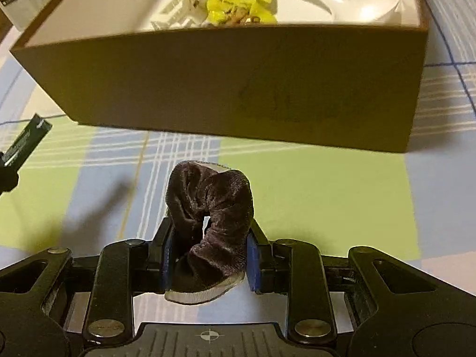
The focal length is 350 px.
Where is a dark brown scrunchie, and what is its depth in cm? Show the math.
Position in the image: (200, 191)
Edge pixels: (207, 164), (214, 286)
Size in the image = √((214 - 207)² + (286 - 164)²) = 122 px
True size ≈ 4.5 cm
Distance = focal length × true size / size in the image = 350 × 4.5 / 122 = 12.9 cm
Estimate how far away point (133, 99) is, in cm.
29.5
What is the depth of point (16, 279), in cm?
7.4
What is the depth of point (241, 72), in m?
0.222
